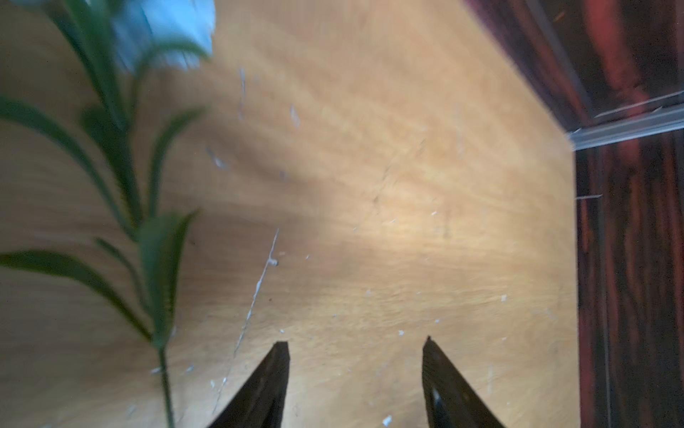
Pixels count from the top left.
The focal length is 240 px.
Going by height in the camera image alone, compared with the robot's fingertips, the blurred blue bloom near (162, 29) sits higher.
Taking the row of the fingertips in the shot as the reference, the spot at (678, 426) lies below it.
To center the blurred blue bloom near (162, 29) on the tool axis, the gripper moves 8.2 cm left and 10.9 cm up.
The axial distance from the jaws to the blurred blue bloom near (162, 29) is 6.5 cm.
